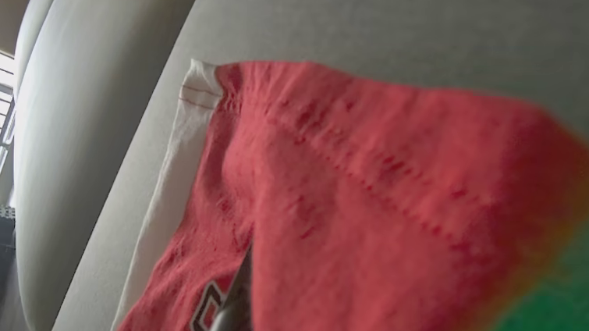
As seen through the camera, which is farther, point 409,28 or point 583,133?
point 409,28

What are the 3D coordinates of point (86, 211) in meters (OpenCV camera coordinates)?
(-0.271, 0.060, 0.487)

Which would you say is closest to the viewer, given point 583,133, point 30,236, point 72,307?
point 583,133

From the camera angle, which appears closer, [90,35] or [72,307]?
[72,307]

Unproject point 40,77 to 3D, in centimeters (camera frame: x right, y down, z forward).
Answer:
(-62.5, -21.6, 91.7)

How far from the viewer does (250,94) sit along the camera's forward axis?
0.137 metres

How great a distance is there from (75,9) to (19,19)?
1.627 m

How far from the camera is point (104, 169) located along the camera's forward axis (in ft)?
1.566

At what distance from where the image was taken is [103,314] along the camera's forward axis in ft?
0.812

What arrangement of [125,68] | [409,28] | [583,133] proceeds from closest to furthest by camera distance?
1. [583,133]
2. [409,28]
3. [125,68]

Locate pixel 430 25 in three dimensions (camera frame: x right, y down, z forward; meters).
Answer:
(0.042, -0.043, 0.123)

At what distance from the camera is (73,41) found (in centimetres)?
69.2

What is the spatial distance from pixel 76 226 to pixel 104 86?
7.38 inches

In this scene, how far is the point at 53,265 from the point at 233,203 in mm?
504

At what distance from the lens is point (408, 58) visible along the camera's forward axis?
0.126 metres

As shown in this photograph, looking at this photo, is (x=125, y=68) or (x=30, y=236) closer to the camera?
(x=125, y=68)

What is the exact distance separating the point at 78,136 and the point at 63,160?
52 millimetres

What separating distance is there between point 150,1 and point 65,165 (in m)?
0.247

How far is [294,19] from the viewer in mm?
177

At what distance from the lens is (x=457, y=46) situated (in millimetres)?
114

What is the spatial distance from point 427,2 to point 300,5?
0.067 metres

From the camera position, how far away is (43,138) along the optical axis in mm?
669

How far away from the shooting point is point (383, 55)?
0.133 m
